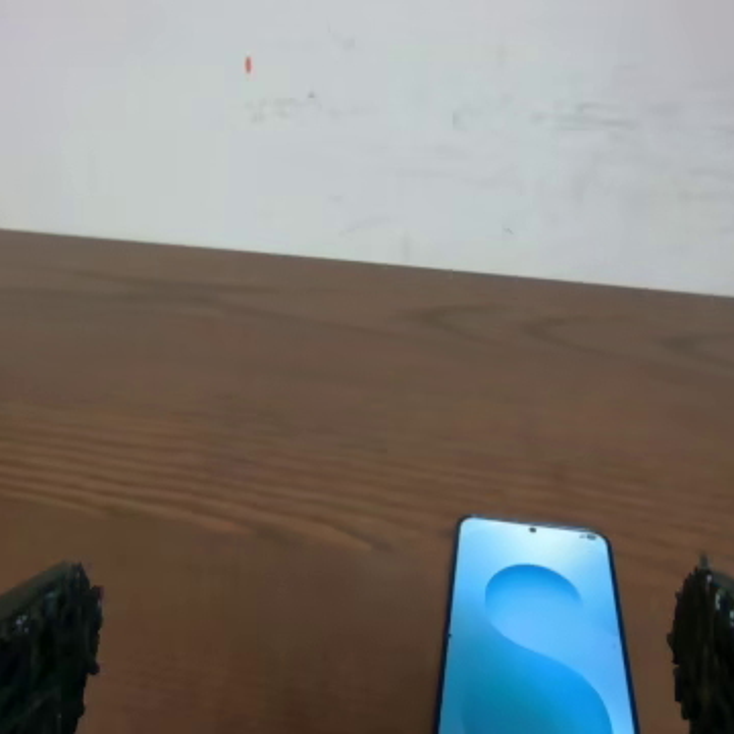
Query: I need to line up with the phone. How far sideways, in centimetres?
Result: Approximately 5.9 cm to the right.
Query: remaining fingertip advance to the phone, in centimetres?
Result: The phone is 12.1 cm ahead.
Query: To point directly at the phone, which way does the arm need to shift in the wrist camera view, upward or downward?
Result: Move down in the image.
